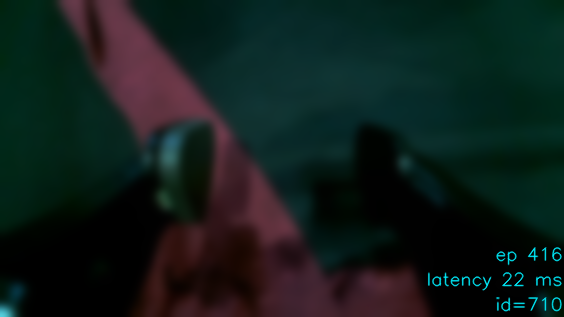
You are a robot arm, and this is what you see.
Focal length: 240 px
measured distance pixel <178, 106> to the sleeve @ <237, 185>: 2.5 in
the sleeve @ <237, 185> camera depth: 5.8 in
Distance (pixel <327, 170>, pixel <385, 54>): 2.9 in
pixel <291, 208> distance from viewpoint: 5.7 in
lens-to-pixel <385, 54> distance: 5.5 in
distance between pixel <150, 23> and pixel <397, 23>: 6.0 in
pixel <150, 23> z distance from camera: 6.1 in
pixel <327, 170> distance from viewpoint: 5.6 in
